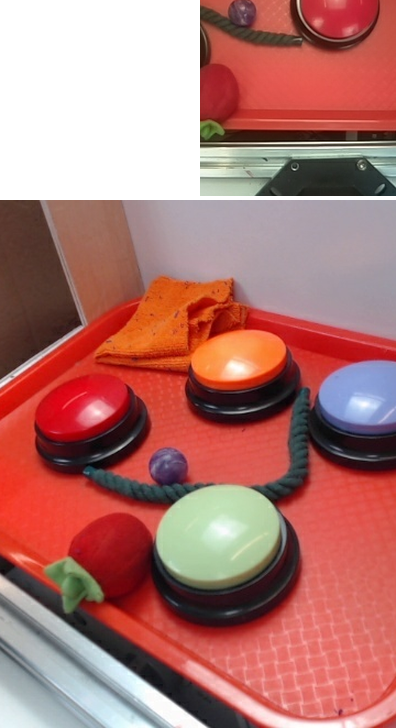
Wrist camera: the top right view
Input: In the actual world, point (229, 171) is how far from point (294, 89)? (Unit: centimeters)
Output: Around 10.0 centimeters, point to point.
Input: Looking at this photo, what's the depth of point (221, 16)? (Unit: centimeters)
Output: Around 29.9 centimeters.
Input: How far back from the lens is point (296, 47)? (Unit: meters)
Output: 0.308 meters.
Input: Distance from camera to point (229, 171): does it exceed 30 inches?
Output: No.
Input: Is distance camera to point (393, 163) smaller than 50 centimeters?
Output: Yes.
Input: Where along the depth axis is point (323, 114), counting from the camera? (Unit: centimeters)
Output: About 30.8 centimeters.
